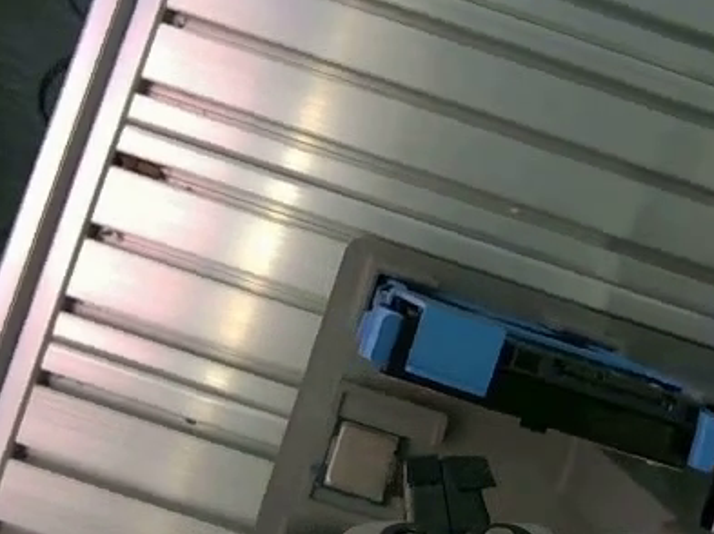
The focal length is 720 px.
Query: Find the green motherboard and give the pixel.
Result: Green motherboard not visible.
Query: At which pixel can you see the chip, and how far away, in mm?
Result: column 360, row 456, 365 millimetres
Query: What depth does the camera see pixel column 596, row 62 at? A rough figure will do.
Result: 374 millimetres.
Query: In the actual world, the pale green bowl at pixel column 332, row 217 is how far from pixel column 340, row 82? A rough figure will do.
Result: Not visible.
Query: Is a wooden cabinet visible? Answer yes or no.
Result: No.
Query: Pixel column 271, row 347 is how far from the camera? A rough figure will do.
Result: 383 millimetres.
